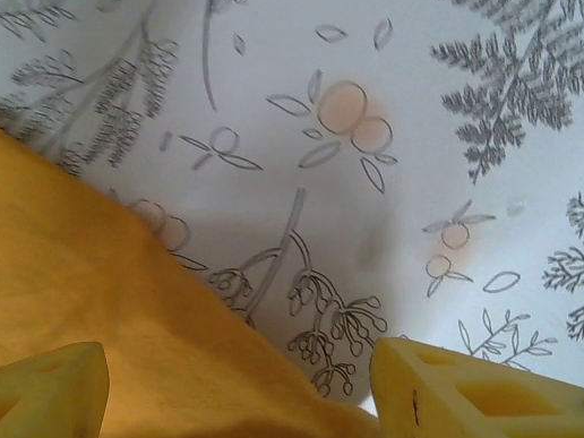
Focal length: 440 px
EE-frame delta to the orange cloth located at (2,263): Left by 63 mm; up by 5 mm; forward by 30 mm
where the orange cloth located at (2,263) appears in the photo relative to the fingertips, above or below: Above
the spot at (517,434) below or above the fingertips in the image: Below
